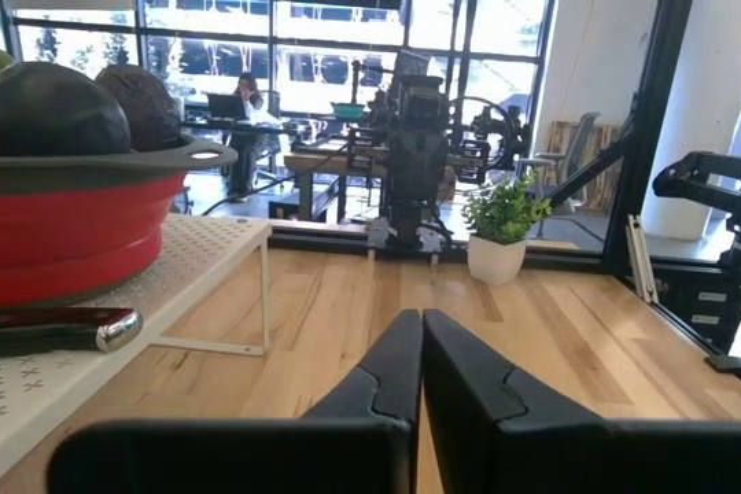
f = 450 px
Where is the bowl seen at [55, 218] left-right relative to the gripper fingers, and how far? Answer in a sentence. Measured left/right from the fingertips, the bowl seen at [55, 218] sits 0.156 metres left.
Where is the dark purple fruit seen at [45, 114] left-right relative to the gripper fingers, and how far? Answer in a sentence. Measured left/right from the fingertips, the dark purple fruit seen at [45, 114] sits 0.155 metres left.
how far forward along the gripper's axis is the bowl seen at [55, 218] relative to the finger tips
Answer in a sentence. Ignoring sideways offset, the bowl seen at [55, 218] is ahead of the fingertips along the tool axis by 0.090 metres.
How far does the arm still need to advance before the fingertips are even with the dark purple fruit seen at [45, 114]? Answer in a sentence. In the pointing direction, the distance still to close between the jaws and the dark purple fruit seen at [45, 114] is 0.098 metres.
